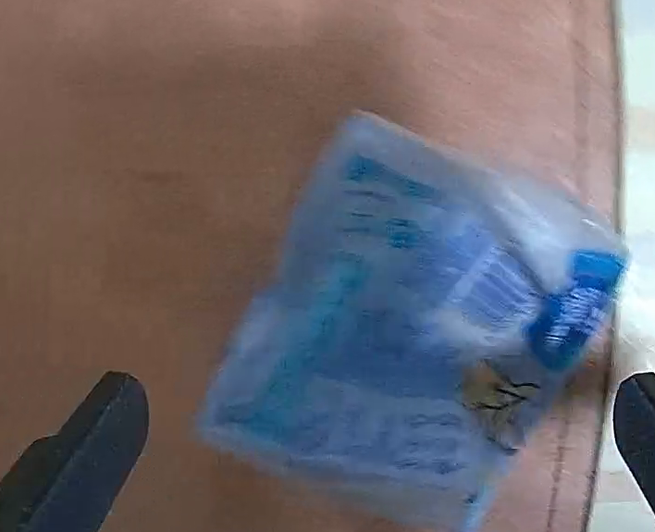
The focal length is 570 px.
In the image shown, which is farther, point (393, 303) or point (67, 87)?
point (67, 87)

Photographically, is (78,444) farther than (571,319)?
No

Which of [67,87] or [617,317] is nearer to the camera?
[617,317]

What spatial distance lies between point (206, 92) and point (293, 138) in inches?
1.39

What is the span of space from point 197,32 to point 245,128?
40 mm

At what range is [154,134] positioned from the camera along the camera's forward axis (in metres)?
0.185

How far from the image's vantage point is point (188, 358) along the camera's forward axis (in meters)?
0.183

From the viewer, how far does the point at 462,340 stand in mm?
151

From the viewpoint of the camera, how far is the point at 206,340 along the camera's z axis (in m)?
0.181

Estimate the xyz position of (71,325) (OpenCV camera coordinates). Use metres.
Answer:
(-0.094, 0.023, 0.194)

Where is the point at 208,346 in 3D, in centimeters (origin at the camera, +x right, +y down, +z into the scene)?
(-3.9, 2.6, 18.1)

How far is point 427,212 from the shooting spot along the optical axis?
14.9cm

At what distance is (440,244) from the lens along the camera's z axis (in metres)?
0.148

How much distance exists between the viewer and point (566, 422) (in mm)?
158

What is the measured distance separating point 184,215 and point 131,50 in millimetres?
65

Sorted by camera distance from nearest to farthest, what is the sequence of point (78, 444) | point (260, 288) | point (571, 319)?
point (78, 444) → point (571, 319) → point (260, 288)

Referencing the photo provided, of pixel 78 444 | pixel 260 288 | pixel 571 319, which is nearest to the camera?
pixel 78 444

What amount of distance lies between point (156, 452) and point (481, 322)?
120 mm

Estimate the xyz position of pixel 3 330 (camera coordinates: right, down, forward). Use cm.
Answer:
(-13.0, 2.8, 20.2)

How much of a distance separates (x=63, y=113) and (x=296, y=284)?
0.116 m

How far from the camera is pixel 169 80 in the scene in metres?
0.183

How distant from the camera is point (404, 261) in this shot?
15.0 centimetres
